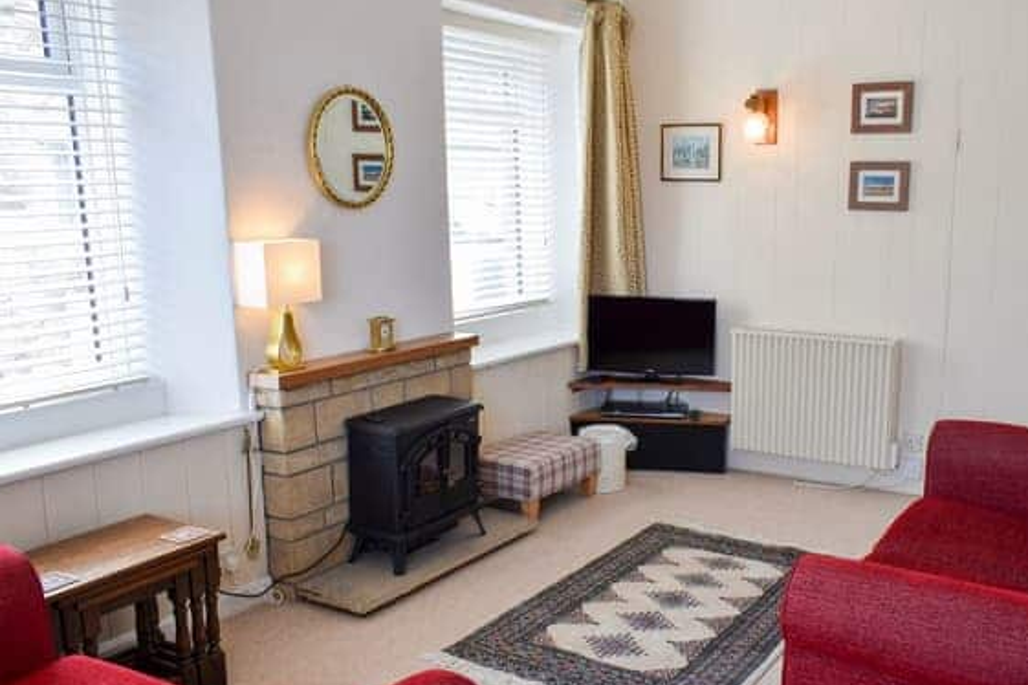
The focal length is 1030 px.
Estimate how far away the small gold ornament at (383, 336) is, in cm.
403.5
